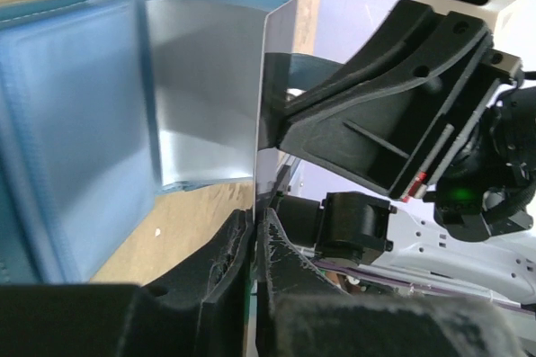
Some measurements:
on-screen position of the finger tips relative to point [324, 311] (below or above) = Above
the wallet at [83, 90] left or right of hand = Left
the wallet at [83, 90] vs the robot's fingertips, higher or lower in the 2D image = Higher
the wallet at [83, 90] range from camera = 128 mm
